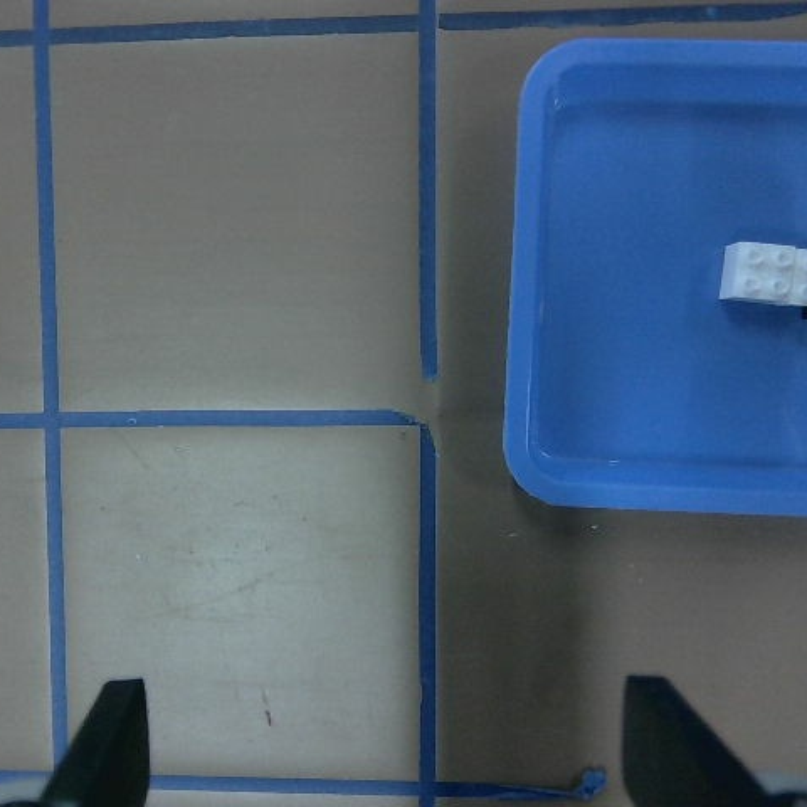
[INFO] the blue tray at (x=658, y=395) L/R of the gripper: right
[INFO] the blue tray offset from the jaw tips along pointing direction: 32.4 cm
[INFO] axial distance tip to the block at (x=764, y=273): 30.4 cm
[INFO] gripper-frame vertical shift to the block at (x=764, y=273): up: 10.1 cm
